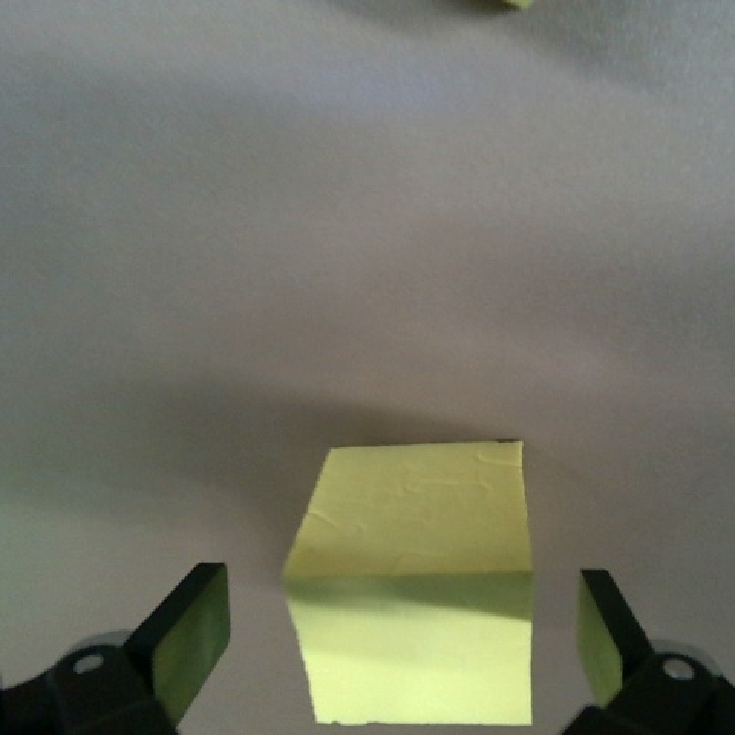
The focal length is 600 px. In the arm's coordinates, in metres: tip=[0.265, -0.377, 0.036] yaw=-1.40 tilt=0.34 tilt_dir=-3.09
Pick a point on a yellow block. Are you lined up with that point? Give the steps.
Yellow block: at (408, 574)
Where the gripper would land: (403, 598)
Gap right in the image ≈ 0.003 m
Gap up in the image ≈ 0.022 m
Image right, in the arm's axes = (cos(yaw), sin(yaw)) = (cos(-1.40), sin(-1.40)) = (0.170, -0.985)
Image up, in the arm's axes = (-sin(yaw), cos(yaw)) = (0.985, 0.170)
Move = gap right × image right + gap up × image up = 0.003 × (0.170, -0.985) + 0.022 × (0.985, 0.170) = (0.022, 0.001) m
Goal = tip + move = (0.265, -0.377) + (0.022, 0.001) = (0.287, -0.376) m
Distance to move = √(0.022² + 0.001²) = 0.022 m
Lined up (within 0.02 m)? 0.022 ≥ 0.02, so no
